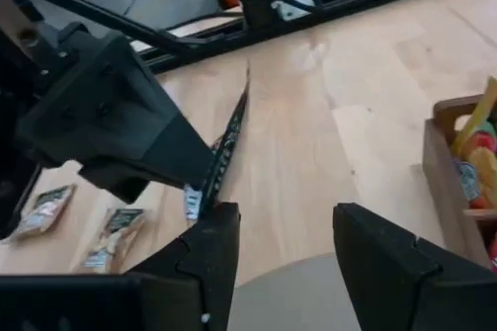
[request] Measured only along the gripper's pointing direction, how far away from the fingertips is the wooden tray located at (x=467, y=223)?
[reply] 2.2 in.
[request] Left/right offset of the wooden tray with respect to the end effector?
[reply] 4.2 in right.
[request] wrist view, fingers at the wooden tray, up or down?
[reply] Down.
